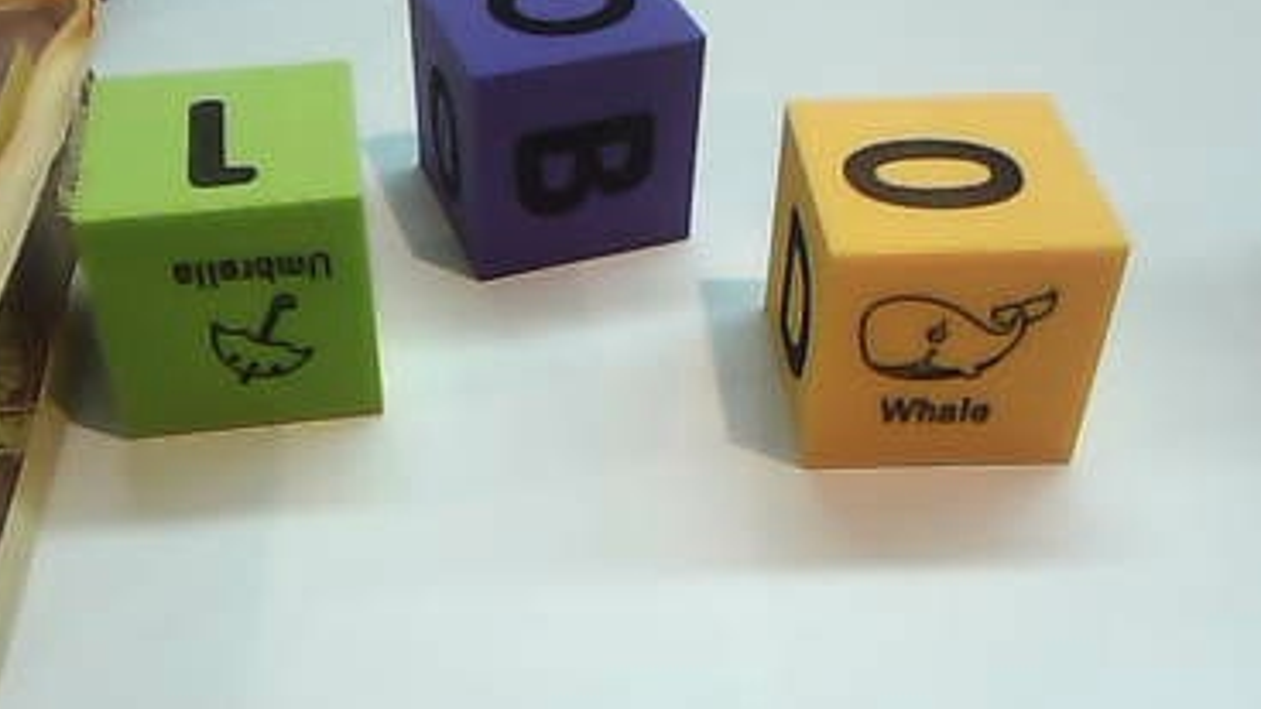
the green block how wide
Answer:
The width of the green block is 4.9 cm.
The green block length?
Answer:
The estimated length of the green block is 6.9 cm.
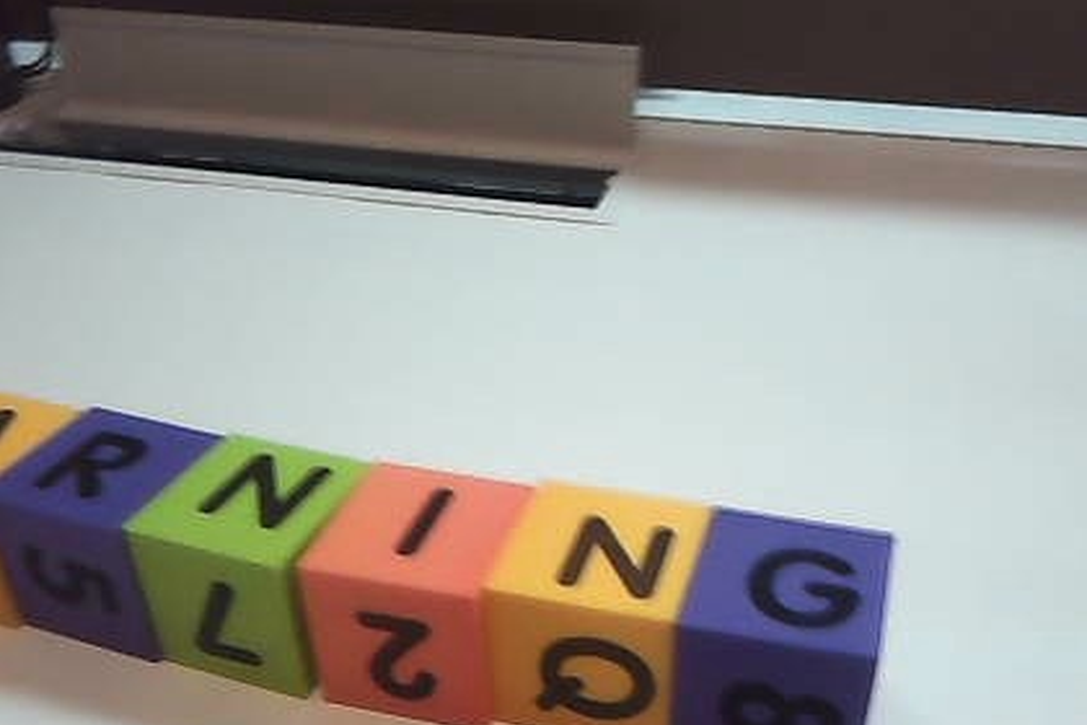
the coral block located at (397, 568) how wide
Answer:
The width of the coral block located at (397, 568) is 5.1 cm.
